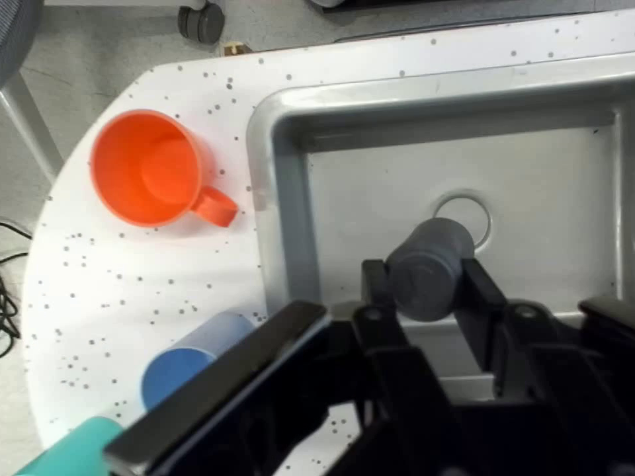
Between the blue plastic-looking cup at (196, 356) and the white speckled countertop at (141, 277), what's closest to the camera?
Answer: blue plastic-looking cup
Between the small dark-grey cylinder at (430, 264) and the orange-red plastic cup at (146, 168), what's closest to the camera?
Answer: small dark-grey cylinder
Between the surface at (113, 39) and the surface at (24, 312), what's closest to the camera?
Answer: surface at (24, 312)
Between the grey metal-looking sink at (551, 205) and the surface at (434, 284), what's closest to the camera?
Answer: surface at (434, 284)
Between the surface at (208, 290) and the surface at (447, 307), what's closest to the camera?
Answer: surface at (447, 307)
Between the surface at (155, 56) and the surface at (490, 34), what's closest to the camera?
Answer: surface at (490, 34)
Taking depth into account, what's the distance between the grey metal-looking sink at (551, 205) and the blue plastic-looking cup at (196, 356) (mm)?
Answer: 243
